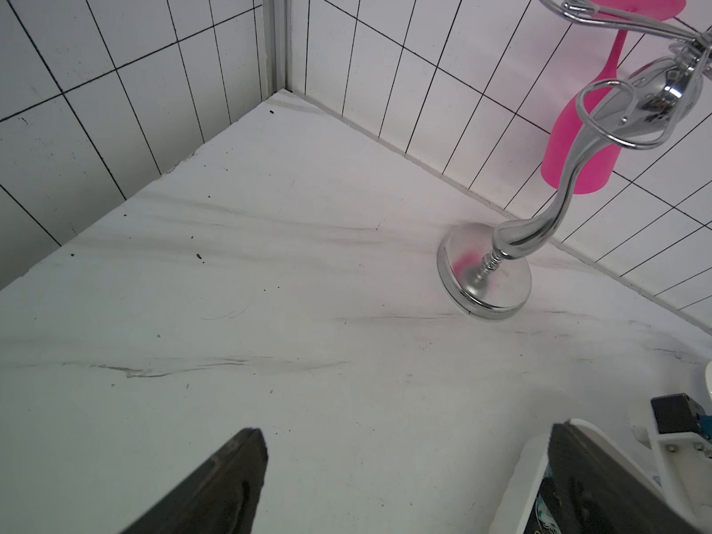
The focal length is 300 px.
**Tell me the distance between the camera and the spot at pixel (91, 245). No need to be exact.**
14 inches

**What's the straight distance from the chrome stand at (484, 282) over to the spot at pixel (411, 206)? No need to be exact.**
6 inches

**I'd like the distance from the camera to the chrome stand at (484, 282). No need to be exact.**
16 inches

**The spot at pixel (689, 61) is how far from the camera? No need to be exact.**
7 inches

